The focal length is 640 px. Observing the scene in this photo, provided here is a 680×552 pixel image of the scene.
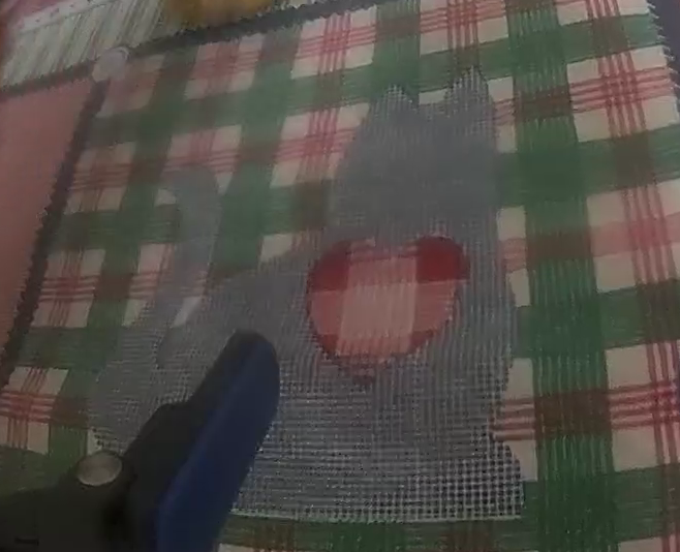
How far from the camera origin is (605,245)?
0.523 ft

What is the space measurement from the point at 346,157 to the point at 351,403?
0.267ft

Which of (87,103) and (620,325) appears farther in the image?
(87,103)

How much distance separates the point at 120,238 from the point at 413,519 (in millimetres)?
145

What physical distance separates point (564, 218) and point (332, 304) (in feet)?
0.230

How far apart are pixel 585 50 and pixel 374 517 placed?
156 millimetres

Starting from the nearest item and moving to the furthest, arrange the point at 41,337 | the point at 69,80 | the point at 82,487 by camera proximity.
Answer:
the point at 82,487, the point at 41,337, the point at 69,80

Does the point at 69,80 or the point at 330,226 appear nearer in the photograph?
the point at 330,226

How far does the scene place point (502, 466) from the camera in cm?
14.6

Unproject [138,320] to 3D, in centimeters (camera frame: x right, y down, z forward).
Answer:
(-6.8, 1.7, 20.7)

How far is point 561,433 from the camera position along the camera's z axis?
144mm

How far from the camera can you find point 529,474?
143mm

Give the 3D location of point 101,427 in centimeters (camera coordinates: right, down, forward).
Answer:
(-7.7, 5.0, 19.1)

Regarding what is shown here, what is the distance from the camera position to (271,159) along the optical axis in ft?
0.713

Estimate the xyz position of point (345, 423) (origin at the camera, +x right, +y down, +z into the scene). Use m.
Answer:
(0.000, 0.039, 0.166)

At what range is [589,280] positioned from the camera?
15.7 cm

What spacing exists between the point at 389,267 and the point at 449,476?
0.062 m

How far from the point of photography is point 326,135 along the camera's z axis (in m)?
0.213

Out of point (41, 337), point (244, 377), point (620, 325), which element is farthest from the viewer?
point (41, 337)

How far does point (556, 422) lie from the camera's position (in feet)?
0.478

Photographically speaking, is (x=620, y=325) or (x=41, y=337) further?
(x=41, y=337)

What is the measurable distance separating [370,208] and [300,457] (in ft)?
0.253

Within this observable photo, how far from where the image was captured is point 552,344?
0.507 feet
